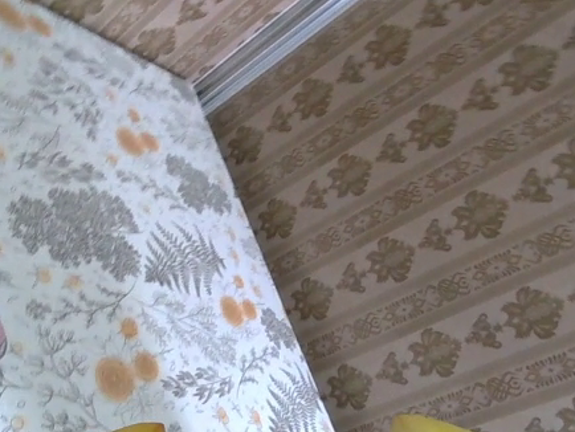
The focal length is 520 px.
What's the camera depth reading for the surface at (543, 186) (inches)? It's about 26.1 inches away.
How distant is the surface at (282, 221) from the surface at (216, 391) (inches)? Best guess: 13.9 inches.
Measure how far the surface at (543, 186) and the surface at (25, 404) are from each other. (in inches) I'd say 24.4 inches.
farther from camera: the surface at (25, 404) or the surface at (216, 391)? The more distant is the surface at (216, 391).
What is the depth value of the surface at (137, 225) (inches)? The camera is 21.9 inches from the surface at (137, 225).
